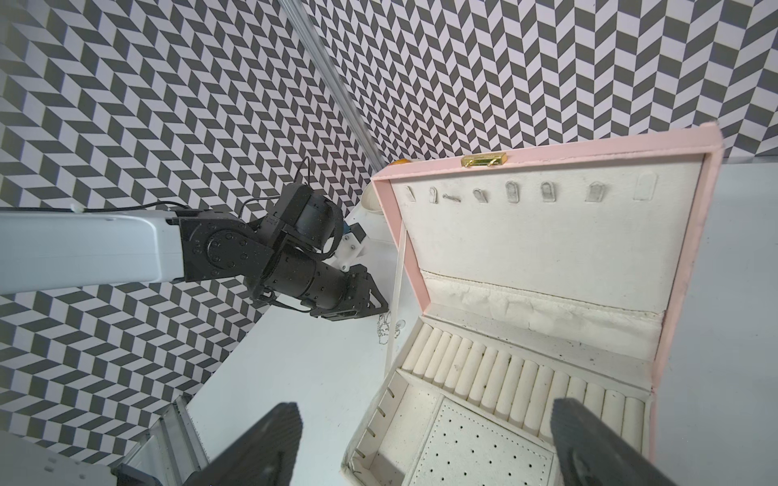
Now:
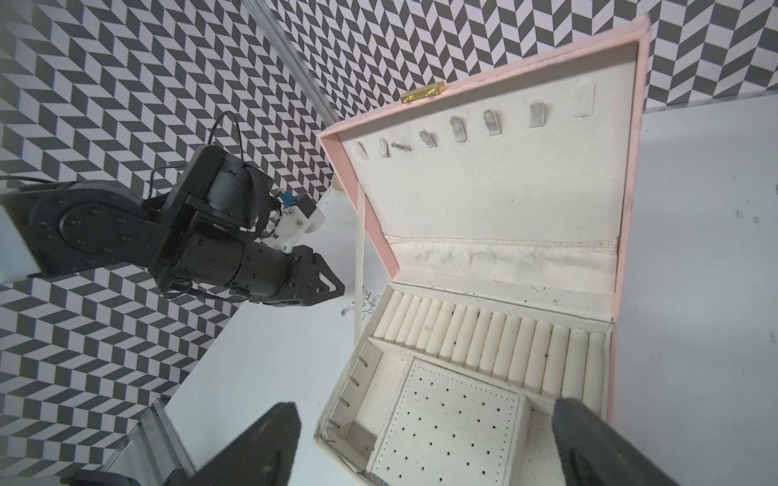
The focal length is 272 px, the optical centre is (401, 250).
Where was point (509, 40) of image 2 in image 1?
[548, 84]
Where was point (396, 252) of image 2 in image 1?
[429, 287]
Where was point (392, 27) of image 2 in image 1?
[433, 62]
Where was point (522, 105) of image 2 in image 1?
[580, 181]
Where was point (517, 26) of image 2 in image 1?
[557, 71]
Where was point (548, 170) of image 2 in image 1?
[598, 239]
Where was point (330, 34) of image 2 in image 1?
[373, 61]
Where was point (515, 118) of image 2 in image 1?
[571, 191]
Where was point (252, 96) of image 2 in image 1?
[293, 114]
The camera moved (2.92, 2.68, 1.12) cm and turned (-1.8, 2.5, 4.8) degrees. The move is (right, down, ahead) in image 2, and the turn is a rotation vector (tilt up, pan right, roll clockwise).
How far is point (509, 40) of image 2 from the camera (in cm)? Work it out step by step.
Match in image 1: (548, 84)
Lens distortion: small, but non-square pixels can throw off triangulation
Estimated depth ~ 43.3 cm
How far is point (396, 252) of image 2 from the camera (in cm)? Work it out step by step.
Match in image 1: (429, 287)
Lens distortion: small
With the camera's turn undone = (429, 287) rotated by (1.8, -2.5, -4.8) degrees = (420, 276)
Disparity in x = 420 - 396 = 24 px
Pixels from centre = 420 - 401 = 19 px
Depth = (focal length * move right - pixels from centre * move ahead) / disparity = (272 * 2.92 - 19 * 1.12) / 24 = (794.24 - 21.28) / 24 = 772.96 / 24 = 32.2 cm
